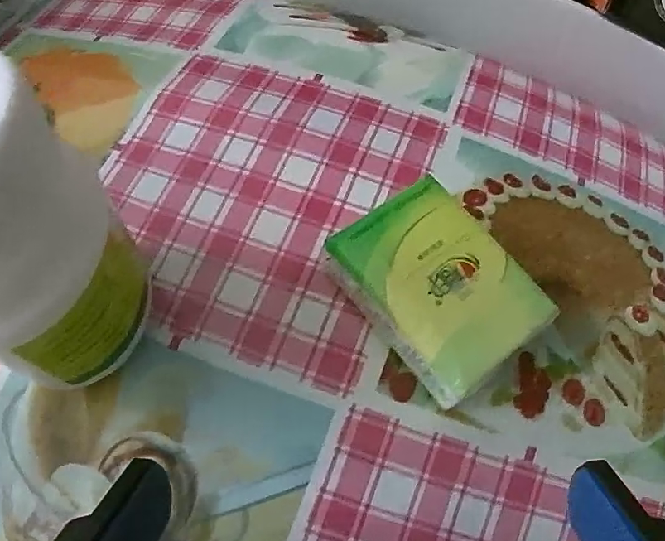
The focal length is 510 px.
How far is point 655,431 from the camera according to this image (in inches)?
5.96

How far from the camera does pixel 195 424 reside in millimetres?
149

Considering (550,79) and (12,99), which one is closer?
(12,99)

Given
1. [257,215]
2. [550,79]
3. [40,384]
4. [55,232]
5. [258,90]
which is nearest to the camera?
[55,232]

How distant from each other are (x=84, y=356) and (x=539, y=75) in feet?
0.863

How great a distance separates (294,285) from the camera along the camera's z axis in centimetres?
17.2

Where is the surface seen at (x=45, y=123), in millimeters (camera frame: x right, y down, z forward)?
(-59, -32, 90)

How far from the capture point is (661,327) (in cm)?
17.1

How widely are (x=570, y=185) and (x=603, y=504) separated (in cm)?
14.6

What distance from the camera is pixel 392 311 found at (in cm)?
14.6

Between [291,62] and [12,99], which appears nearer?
[12,99]

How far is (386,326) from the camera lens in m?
0.153

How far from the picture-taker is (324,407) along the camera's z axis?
0.153 m

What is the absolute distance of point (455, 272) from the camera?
0.492 ft

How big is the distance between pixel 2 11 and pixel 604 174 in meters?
0.351

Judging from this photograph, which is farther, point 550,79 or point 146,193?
point 550,79

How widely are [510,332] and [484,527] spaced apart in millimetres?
61

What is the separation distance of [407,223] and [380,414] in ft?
0.197

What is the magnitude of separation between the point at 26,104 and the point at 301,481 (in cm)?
12.3

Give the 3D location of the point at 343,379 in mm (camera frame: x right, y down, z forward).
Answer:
(3, 34, 158)

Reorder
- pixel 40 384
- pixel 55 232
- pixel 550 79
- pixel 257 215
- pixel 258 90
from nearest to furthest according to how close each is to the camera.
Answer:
pixel 55 232, pixel 40 384, pixel 257 215, pixel 258 90, pixel 550 79

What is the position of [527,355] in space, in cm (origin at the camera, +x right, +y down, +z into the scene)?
(6.7, 2.8, 16.4)

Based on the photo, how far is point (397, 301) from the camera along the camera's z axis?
146 millimetres
